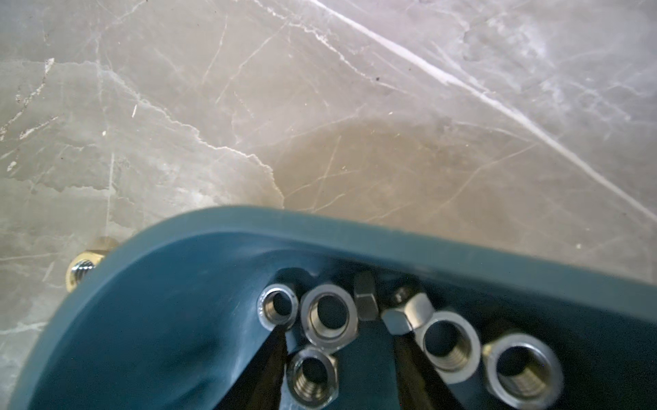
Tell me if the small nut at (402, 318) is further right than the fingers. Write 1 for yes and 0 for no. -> 1
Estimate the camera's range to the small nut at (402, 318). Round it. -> around 9cm
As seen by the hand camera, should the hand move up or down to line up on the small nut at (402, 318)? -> up
